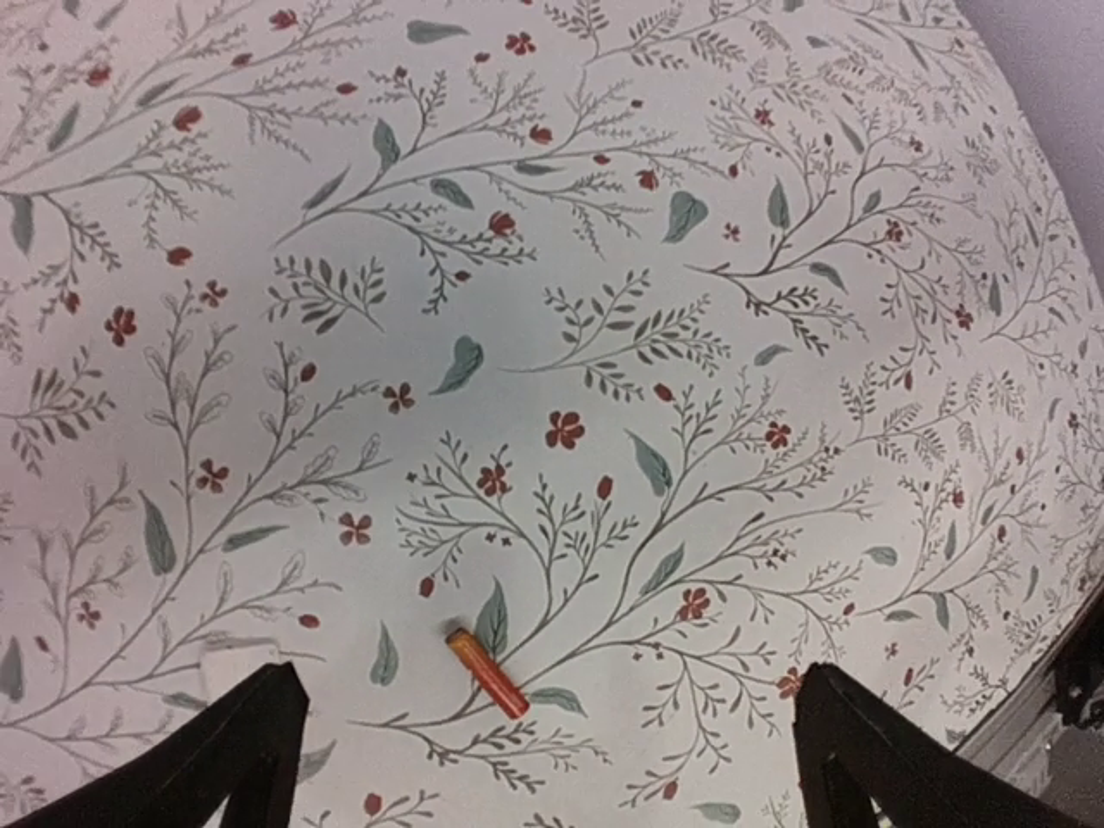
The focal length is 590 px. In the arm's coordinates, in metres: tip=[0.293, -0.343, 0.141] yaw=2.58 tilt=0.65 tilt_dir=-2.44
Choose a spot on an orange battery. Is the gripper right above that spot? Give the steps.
Orange battery: pixel (461, 642)
Where the gripper would land: (472, 598)
Offset right in the picture ~ -0.005 m
Offset up in the picture ~ -0.016 m
Picture right, in the arm's axes = (cos(yaw), sin(yaw)) = (cos(2.58), sin(2.58)) = (-0.846, 0.533)
Picture up, in the arm's axes = (-sin(yaw), cos(yaw)) = (-0.533, -0.846)
Move = offset right * picture right + offset up * picture up = -0.005 * (-0.846, 0.533) + (-0.016) * (-0.533, -0.846) = (0.013, 0.011) m
Target = tip + move = (0.293, -0.343) + (0.013, 0.011) = (0.306, -0.332) m
Distance to move = sqrt(0.013**2 + 0.011**2) = 0.017 m
Lined up (within 0.02 m)? 0.017 < 0.02, so yes
